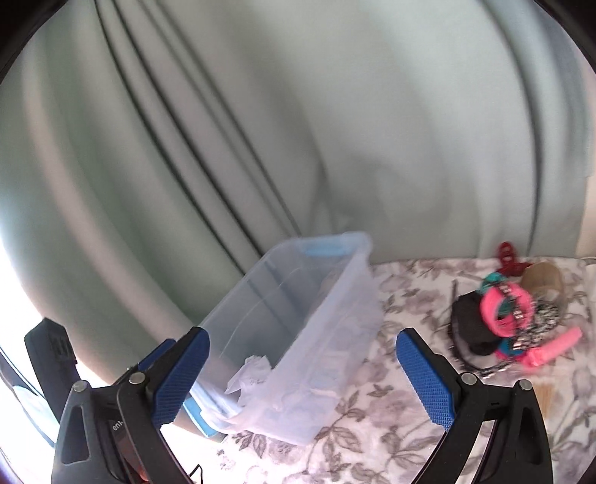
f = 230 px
> How far away does the surface at (130, 338) sit from the point where this was shot? No need to be exact.
28 centimetres
> Measure how much further back the surface at (103, 270) is relative to the surface at (278, 378). No need to be exact.
6 centimetres
> Estimate how far the surface at (422, 316) lies from the surface at (278, 378) in the physical scene. No need to be exact.
27 centimetres
> Give the depth of the surface at (406, 313) relative to the camera. No need to be exact.
36 centimetres
> distance camera the surface at (472, 281)
No need to be exact.
32 centimetres
> Measure how far the surface at (103, 270) and the surface at (130, 338) are from each other. No need to be exact.
12 centimetres
